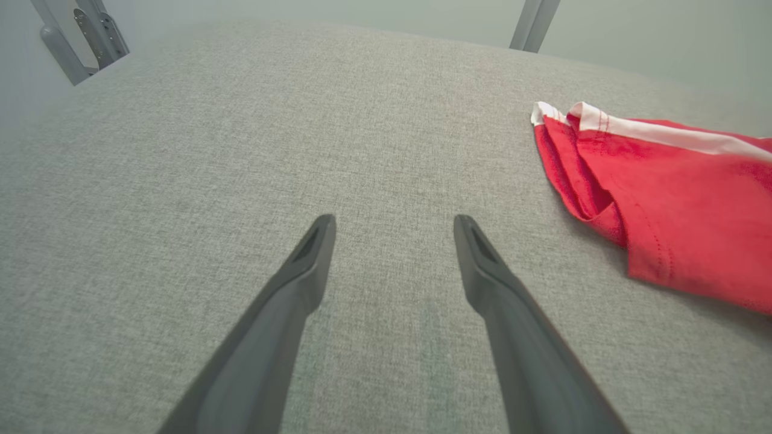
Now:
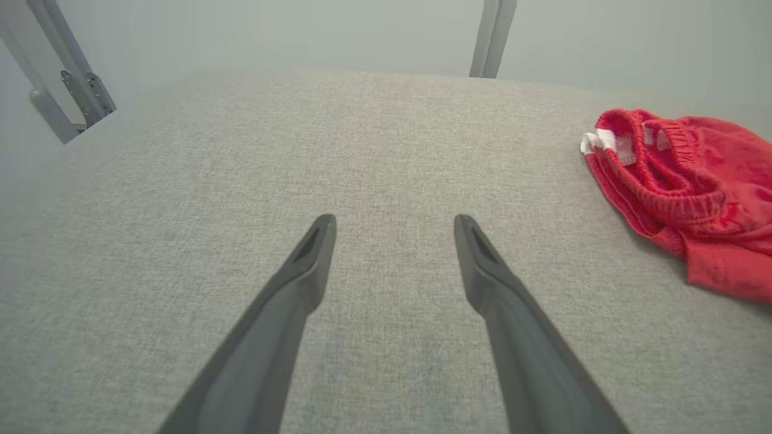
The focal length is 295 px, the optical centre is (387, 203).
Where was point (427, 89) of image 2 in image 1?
[475, 59]
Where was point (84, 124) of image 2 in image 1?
[96, 68]
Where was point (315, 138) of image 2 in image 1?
[350, 104]
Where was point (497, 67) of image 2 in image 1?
[541, 41]
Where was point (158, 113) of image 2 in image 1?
[173, 60]
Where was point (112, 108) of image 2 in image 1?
[125, 52]
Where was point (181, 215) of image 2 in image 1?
[196, 183]
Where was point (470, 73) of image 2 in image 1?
[510, 45]
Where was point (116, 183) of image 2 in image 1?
[124, 138]
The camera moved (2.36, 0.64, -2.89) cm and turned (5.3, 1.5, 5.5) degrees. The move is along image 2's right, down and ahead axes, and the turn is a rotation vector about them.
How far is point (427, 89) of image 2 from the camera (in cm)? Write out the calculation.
Match in image 1: (475, 59)
Lens distortion: small
Corrected for the turn = (475, 59) rotated by (-5.3, -1.5, -5.5) degrees = (451, 85)
Disparity in x = 451 - 427 = 24 px
Pixels from centre = 451 - 387 = 64 px
Depth = (focal length * move right - pixels from centre * move ahead) / disparity = (295 * 2.36 - 64 * (-2.89)) / 24 = (696.2 - (-184.96)) / 24 = 881.16 / 24 = 36.7 cm
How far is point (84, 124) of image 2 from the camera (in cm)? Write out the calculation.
Match in image 1: (96, 68)
Lens distortion: too large to triangulate
Depth ≈ 75.3 cm
